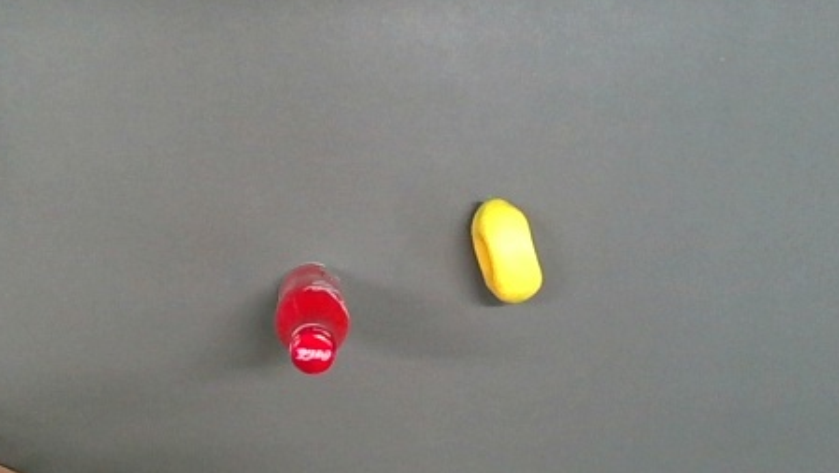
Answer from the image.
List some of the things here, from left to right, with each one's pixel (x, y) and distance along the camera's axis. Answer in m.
1. red bottle: [311, 315]; 0.496 m
2. yellow object: [505, 251]; 0.570 m

